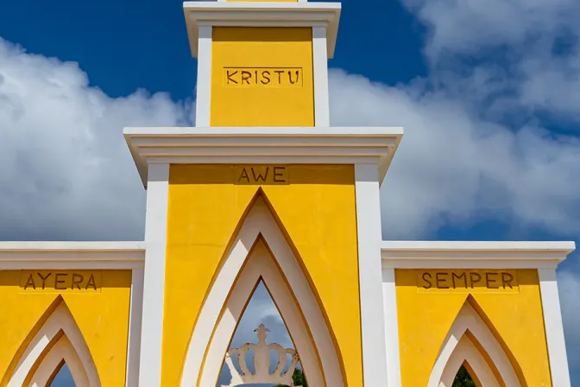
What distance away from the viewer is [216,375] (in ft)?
33.4

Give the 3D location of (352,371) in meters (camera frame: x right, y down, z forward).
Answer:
(0.73, 2.09, 9.76)

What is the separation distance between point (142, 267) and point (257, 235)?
4.97ft

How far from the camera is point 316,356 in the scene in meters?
10.1

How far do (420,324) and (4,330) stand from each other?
5.26 m

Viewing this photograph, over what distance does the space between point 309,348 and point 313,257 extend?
1.12m

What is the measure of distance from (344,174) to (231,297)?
2.15 meters

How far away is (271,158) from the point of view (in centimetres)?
1034

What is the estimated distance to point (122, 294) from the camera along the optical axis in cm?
1015

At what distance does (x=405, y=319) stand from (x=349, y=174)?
1.95 metres

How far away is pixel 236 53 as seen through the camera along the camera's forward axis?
11.4m

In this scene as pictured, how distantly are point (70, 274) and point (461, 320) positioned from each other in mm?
5084

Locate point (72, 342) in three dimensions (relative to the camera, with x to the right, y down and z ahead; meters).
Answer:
(-2.77, 1.88, 10.27)

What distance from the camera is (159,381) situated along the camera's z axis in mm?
9600

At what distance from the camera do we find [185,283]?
9952 millimetres

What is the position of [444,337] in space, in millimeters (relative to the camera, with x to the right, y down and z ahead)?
(1946, 1792, 10382)

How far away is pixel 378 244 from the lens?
1016cm

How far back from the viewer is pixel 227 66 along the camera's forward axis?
11.3 metres
